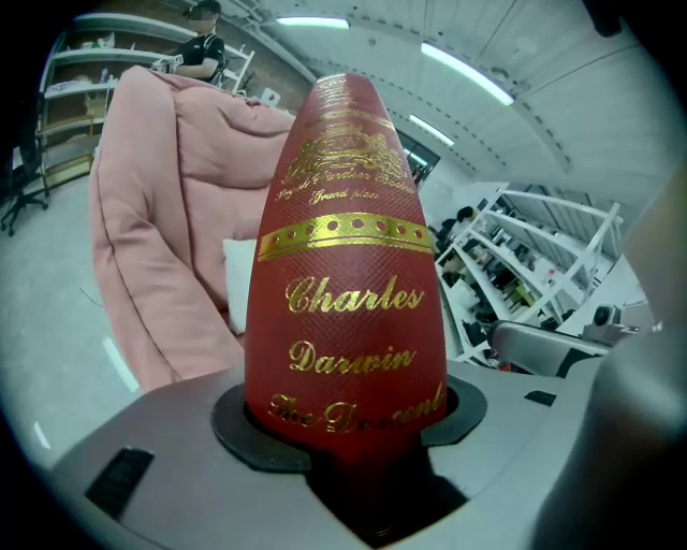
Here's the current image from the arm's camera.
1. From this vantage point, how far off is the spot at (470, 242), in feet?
7.7 feet.
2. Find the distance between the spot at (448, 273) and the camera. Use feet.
7.5 feet.
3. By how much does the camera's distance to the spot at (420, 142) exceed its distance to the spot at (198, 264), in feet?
11.9 feet.
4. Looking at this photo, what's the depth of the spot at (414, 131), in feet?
12.4 feet.
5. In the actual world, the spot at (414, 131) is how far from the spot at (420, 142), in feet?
1.3 feet.
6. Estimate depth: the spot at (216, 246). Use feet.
0.9 feet.
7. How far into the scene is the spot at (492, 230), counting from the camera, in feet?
7.1 feet.
